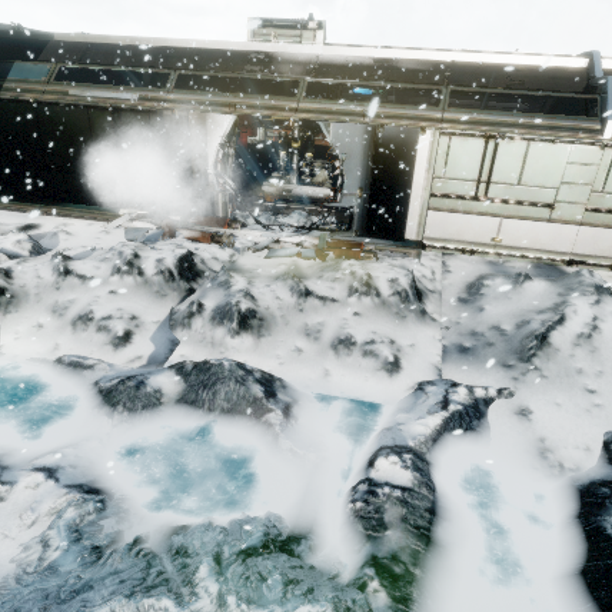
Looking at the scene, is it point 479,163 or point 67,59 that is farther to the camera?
point 67,59

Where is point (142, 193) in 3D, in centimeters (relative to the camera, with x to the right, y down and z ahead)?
(-461, -312, 1332)

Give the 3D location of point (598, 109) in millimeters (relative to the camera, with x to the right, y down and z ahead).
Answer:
(6821, -4548, 10777)

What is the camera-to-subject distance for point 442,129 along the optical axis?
36.0 ft

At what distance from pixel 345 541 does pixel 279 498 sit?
41.5 inches

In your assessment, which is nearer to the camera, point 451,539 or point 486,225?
point 451,539

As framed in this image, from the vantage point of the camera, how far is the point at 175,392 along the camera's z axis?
7211 mm

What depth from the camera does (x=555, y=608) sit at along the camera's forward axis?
4.48m

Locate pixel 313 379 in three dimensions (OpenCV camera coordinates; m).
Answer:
(0.14, 1.30, 7.90)

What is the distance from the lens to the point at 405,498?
523 cm

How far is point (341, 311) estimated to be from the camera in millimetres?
8987

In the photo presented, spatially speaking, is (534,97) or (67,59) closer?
(67,59)

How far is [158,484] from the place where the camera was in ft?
19.5

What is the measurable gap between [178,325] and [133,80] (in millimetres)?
14519

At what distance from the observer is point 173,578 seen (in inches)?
167

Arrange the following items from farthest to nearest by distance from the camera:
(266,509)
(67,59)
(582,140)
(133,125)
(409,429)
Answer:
(67,59)
(133,125)
(582,140)
(409,429)
(266,509)

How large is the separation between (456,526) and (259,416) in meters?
3.10

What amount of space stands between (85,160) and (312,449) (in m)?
11.2

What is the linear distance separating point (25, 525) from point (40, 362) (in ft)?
12.4

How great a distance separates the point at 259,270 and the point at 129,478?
5.69m

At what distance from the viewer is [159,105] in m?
12.6

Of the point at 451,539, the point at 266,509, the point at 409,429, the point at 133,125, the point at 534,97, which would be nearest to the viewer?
the point at 451,539

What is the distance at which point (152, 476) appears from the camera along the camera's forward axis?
606cm
